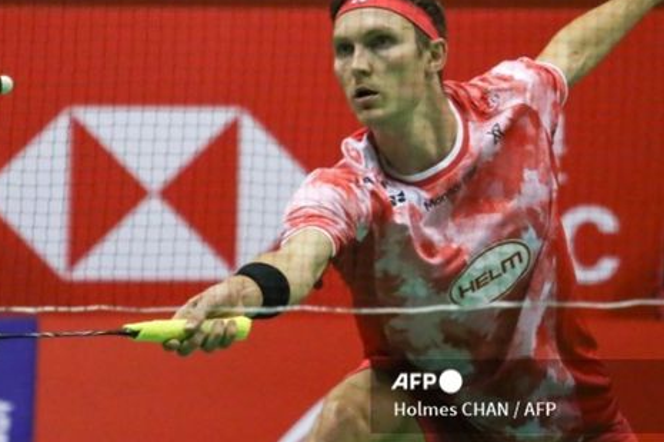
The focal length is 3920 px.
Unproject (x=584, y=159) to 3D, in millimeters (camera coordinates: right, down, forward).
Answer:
(1075, -261, 16676)

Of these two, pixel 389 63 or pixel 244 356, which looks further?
pixel 244 356

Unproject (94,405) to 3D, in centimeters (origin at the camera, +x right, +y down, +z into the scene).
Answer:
(-87, 68, 1437)

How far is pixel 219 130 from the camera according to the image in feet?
54.4

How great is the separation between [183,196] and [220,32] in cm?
75

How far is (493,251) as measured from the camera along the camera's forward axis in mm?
11251

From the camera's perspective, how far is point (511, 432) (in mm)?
11439

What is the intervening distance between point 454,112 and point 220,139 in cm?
521

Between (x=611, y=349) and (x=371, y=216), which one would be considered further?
(x=611, y=349)

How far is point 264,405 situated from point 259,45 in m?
2.64

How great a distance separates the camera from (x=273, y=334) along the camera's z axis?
14507 mm

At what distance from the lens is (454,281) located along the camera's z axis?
1119 centimetres

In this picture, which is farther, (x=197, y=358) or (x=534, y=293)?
(x=197, y=358)

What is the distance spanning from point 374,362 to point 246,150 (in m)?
5.39

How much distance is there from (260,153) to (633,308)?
5.68 ft

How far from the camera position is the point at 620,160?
54.6 ft

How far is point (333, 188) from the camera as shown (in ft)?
34.9

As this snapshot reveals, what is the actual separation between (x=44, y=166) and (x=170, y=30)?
81cm

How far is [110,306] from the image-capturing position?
15872 mm

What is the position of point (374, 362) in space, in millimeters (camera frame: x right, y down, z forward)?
(123, 406, 11258)

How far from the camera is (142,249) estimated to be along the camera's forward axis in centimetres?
1633
